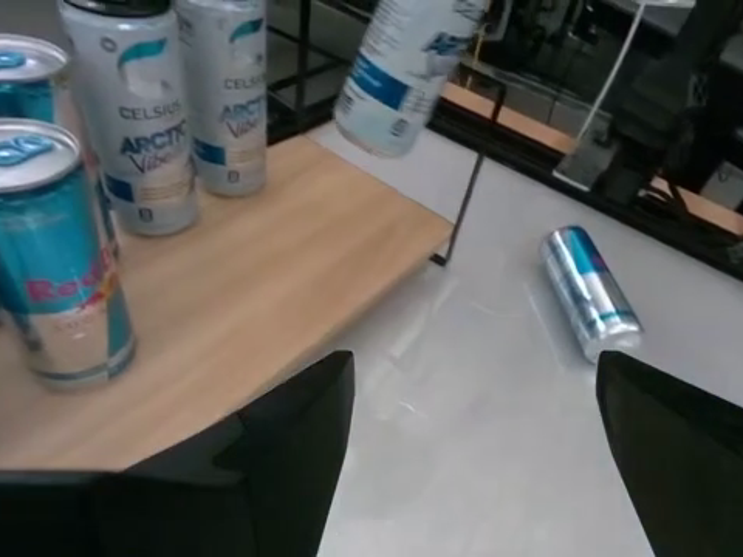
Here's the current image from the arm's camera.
How far left/right, up/down and in/out from the fingertips is the silvery canned beverage near (5,161)?
173 mm to the left / 35 mm up / 98 mm forward
My fingers need to get to the white can near (129,62). Left or right, up or down, forward or back, by how much each?
173 mm to the left / 77 mm up / 199 mm forward
